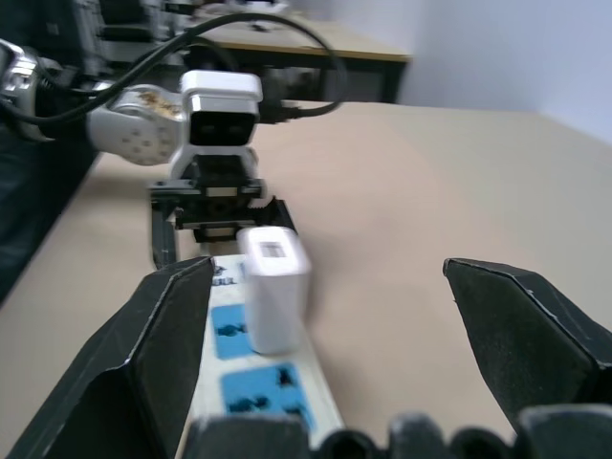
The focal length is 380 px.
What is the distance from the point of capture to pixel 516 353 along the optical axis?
7.4 cm

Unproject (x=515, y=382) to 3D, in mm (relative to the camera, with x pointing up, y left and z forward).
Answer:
(-31, -43, 74)

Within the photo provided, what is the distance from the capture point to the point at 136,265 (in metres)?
0.267

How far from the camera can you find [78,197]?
34.1 cm

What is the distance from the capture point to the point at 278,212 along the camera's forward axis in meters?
0.281

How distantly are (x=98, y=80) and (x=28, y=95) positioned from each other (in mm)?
55

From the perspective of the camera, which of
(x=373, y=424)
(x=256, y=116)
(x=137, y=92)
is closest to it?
(x=373, y=424)

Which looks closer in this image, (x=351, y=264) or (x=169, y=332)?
(x=169, y=332)

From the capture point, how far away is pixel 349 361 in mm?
215

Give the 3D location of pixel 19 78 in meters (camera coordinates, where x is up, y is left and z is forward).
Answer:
(0.122, 0.228, 0.302)

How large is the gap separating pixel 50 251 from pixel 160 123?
0.424 ft

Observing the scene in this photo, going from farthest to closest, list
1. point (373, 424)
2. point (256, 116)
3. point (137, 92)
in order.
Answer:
point (137, 92) > point (256, 116) > point (373, 424)

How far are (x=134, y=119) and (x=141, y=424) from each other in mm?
298

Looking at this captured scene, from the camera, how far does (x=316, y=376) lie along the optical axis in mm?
184

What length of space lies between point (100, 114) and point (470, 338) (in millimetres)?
323

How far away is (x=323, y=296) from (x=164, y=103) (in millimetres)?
208

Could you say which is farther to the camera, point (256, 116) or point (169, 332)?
point (256, 116)

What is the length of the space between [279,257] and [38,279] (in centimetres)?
18.2

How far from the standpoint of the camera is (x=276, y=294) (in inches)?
6.97

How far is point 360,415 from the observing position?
188 mm

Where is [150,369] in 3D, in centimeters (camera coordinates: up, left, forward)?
(-2.3, 2.5, 6.2)

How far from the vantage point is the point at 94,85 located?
1.018 feet

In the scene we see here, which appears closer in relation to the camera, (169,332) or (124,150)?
(169,332)
